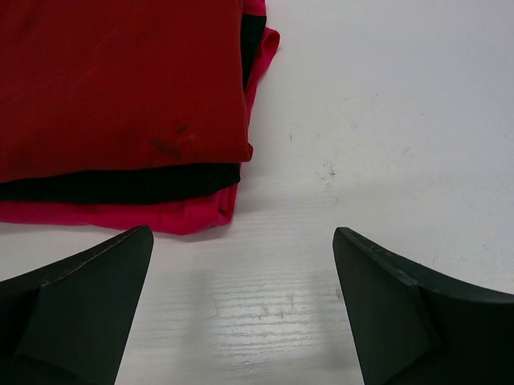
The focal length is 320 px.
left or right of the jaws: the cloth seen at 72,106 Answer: Left.
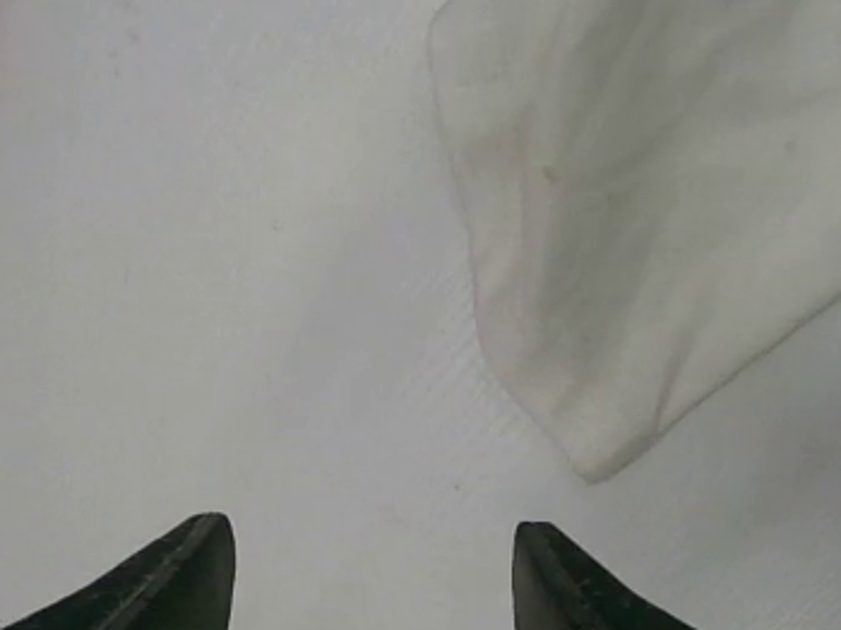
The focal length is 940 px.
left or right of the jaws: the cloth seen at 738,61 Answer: Right.
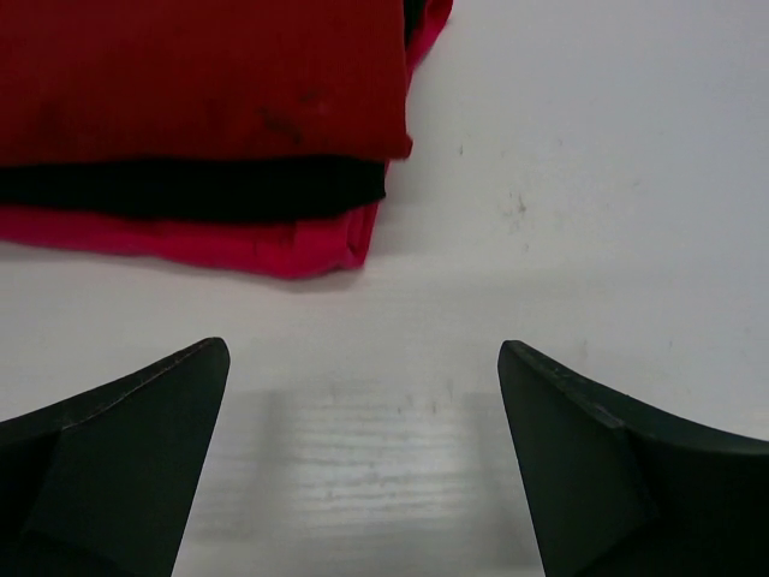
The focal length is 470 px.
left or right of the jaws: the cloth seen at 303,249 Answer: Left.
